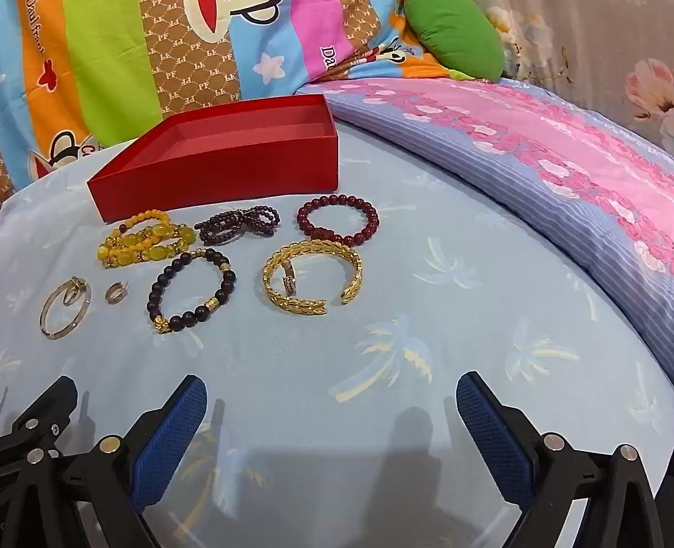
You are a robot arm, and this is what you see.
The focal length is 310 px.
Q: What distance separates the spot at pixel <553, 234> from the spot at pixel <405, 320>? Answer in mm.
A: 156
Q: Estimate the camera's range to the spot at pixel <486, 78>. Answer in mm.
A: 679
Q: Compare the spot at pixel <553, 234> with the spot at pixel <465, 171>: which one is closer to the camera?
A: spot at pixel <553, 234>
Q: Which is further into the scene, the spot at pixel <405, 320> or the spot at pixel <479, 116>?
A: spot at pixel <479, 116>
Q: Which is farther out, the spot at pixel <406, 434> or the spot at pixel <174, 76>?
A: spot at pixel <174, 76>
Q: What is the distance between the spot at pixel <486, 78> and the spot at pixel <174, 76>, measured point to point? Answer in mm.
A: 780
